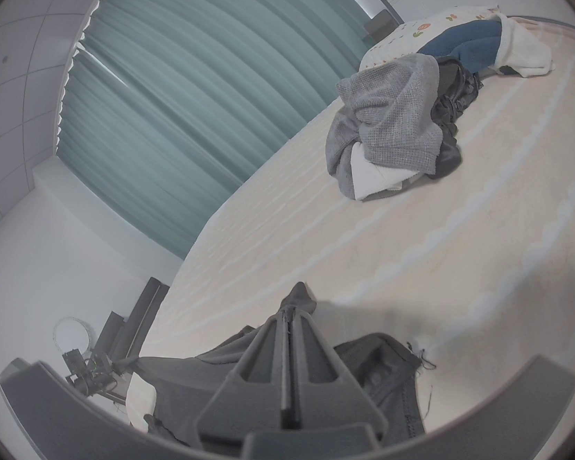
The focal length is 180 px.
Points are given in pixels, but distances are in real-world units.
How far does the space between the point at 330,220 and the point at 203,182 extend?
1669 millimetres

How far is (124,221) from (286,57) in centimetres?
267.5

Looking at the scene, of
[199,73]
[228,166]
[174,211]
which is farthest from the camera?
[174,211]

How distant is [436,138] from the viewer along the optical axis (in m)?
0.14

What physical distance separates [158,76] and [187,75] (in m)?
0.28

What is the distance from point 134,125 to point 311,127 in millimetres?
1655

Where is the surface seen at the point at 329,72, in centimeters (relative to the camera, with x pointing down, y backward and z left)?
(-115.1, -102.0, -31.8)

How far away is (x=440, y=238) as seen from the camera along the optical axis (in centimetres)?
13.9

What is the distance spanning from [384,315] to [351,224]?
0.13 meters

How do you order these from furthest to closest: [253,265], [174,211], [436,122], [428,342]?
[174,211], [253,265], [436,122], [428,342]

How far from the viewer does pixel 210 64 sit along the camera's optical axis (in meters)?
0.95

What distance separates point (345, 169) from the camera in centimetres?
27.0

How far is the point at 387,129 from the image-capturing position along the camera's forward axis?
16.4 centimetres

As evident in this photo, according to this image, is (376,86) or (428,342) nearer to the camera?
(428,342)

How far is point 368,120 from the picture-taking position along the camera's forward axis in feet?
0.68

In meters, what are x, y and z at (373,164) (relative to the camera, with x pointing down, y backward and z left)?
(-0.083, -0.207, -0.111)

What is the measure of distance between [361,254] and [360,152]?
14.2cm

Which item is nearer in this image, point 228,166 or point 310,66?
point 310,66

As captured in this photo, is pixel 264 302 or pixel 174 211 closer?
pixel 264 302

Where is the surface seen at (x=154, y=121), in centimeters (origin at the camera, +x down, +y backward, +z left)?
(-95.4, -120.3, 118.8)

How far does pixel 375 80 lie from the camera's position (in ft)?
0.62

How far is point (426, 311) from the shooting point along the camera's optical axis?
0.12 m

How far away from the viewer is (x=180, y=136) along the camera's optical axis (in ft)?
4.31
